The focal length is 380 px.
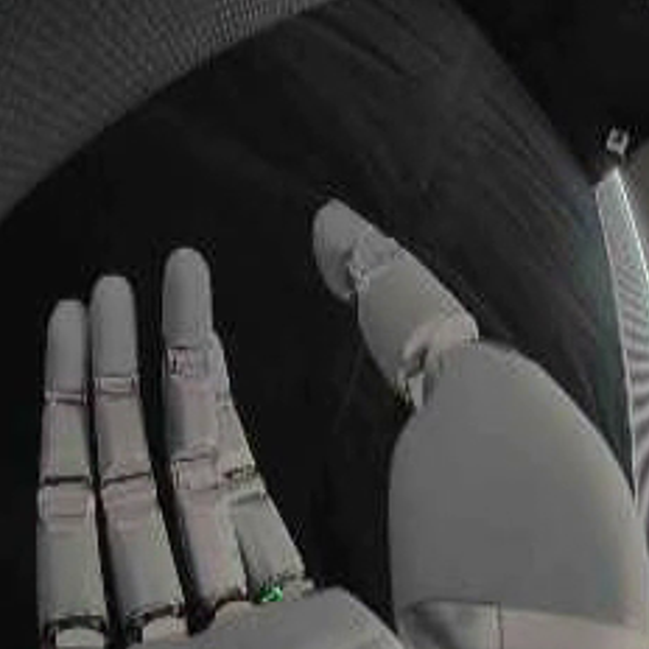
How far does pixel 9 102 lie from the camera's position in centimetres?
15.6

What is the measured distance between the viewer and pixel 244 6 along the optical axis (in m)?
0.35

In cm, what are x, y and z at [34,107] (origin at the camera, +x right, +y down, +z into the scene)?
(-17.4, -11.1, 17.9)

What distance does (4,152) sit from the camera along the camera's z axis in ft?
0.56

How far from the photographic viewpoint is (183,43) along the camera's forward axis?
297mm

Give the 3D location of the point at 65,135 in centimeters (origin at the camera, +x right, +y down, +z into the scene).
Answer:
(-18.3, -11.3, 22.4)

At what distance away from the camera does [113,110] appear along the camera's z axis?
26.3 centimetres

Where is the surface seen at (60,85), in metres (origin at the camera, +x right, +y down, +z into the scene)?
(-0.164, -0.126, 0.189)

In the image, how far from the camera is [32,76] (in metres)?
0.16

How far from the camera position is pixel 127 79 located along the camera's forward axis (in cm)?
25.7

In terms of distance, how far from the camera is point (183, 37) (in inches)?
11.43

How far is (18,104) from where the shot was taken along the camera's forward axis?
0.16 metres
